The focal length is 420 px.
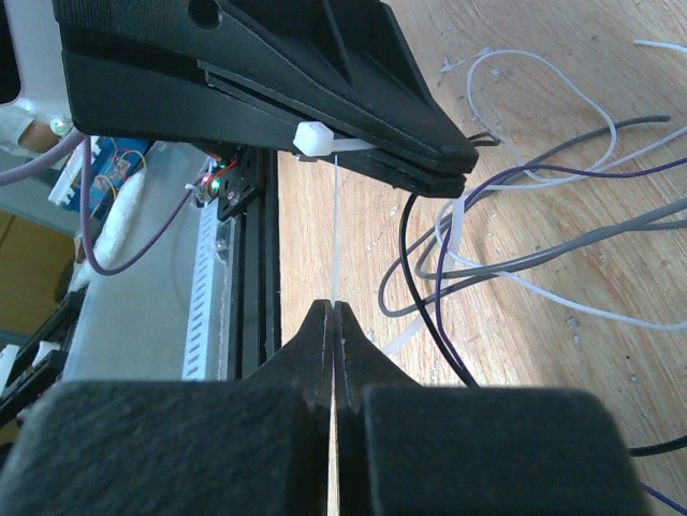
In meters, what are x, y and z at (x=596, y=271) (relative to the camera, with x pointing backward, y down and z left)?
(-0.178, 0.005, -0.107)

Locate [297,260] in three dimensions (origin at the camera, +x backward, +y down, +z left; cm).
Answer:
(-33.7, 0.0, 3.8)

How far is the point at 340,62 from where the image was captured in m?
0.122

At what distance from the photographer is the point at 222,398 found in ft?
0.109

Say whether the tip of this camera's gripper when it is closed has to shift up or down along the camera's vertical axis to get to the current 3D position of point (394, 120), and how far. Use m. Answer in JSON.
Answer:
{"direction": "up", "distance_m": 0.053}

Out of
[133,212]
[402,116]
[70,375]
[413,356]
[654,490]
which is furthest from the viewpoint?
[133,212]

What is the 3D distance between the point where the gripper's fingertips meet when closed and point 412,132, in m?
0.070

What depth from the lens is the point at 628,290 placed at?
0.547ft

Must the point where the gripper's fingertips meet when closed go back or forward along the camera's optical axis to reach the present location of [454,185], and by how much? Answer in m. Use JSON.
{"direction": "back", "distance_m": 0.036}

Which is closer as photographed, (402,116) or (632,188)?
(402,116)

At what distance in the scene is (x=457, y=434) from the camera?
0.031 meters

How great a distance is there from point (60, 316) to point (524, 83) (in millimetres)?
865

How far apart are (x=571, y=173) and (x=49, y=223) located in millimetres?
3857

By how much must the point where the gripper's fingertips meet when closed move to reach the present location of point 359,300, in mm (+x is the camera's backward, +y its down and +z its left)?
(-121, 7, -14)

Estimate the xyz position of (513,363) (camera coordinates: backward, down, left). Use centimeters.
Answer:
(-18.7, 4.6, -7.5)

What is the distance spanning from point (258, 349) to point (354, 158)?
240 mm

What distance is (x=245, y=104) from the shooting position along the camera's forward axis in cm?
12.0

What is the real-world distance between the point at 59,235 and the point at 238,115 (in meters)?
4.107

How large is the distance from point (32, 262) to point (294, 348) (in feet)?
13.281

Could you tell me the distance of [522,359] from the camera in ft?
0.608

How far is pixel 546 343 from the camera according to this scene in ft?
0.593

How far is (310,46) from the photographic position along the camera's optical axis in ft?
0.431

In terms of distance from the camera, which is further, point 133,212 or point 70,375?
point 133,212

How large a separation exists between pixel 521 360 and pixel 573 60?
0.165m

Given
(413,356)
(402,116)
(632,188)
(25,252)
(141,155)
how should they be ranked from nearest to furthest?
(402,116)
(632,188)
(413,356)
(141,155)
(25,252)

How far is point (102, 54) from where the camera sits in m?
0.118

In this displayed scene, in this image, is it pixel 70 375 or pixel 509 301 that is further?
pixel 70 375
